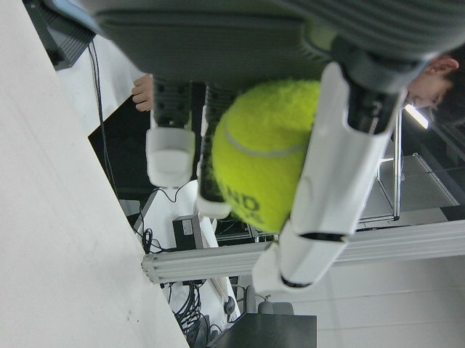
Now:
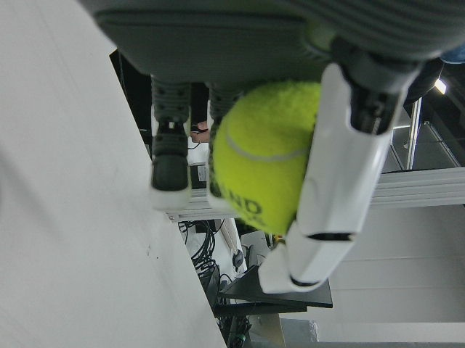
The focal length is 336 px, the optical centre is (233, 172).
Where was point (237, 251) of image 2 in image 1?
[229, 299]
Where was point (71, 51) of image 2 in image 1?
[54, 145]
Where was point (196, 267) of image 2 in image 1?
[181, 323]
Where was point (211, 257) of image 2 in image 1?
[199, 309]
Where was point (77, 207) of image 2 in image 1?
[57, 286]
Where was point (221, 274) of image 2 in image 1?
[211, 325]
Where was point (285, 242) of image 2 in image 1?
on the gripper
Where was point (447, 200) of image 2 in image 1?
[403, 257]
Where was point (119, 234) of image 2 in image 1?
[99, 304]
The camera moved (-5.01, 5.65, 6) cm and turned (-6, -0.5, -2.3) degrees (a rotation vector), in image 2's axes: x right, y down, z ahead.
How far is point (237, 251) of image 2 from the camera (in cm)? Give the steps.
Same point in image 1: (229, 299)
Lens distortion: small
Without the rotation = (229, 299) rotated by (6, 0.5, 2.3) degrees = (228, 260)
Disparity in x = 228 - 237 = -9 px, too small to triangulate
Estimated depth: about 164.4 cm
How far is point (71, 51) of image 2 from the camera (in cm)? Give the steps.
Same point in image 1: (54, 145)
Lens distortion: small
Without the rotation = (54, 145) rotated by (6, 0.5, 2.3) degrees = (57, 102)
Disparity in y = 102 - 51 = 51 px
Pixels from centre = 102 - 172 = -70 px
Depth = (focal length * move down - pixels from centre * move ahead) / disparity = (336 * 5.65 - (-70) * 6) / 51 = (1898.4 - (-420)) / 51 = 2318.4 / 51 = 45.5 cm
